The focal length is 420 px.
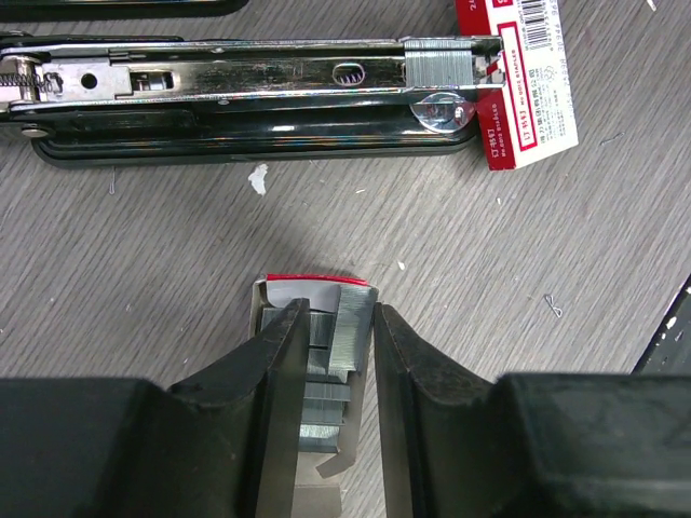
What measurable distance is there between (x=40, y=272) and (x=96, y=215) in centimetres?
2.6

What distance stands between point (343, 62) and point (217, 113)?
0.138ft

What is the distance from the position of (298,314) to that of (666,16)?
20.6cm

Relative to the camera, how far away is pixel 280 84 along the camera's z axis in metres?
0.121

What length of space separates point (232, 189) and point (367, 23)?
0.257 ft

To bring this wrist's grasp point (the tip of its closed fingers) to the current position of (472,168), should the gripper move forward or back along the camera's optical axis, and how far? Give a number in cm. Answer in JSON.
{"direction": "forward", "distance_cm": 2.0}

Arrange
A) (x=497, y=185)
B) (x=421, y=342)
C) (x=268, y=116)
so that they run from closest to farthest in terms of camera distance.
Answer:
(x=421, y=342) < (x=268, y=116) < (x=497, y=185)

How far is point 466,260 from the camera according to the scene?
0.567ft

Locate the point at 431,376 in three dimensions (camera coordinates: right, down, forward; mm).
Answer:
(17, 22, 82)

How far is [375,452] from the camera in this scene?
0.563 feet

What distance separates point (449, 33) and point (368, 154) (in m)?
0.058

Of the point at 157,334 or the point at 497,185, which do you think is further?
the point at 497,185

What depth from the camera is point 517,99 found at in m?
0.145

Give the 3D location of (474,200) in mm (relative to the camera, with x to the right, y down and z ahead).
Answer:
(52, -24, 171)

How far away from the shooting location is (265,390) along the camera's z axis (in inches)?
2.89

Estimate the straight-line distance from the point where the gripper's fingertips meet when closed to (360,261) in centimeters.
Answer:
2.2

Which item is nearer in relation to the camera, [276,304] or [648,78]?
[276,304]

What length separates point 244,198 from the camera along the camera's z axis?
150 mm

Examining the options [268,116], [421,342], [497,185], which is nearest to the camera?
[421,342]

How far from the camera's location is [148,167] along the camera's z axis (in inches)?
5.57

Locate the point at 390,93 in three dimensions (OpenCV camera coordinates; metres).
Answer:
(0.014, -0.051, 0.129)

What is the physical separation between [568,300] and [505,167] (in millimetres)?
74

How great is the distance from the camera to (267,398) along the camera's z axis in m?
0.071

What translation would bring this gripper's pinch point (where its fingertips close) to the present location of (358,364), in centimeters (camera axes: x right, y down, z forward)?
(0.7, 2.1, 0.4)

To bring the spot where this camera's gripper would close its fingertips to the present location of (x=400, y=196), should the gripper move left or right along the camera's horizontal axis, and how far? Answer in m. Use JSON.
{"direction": "right", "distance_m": 0.023}

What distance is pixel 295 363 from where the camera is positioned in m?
0.107
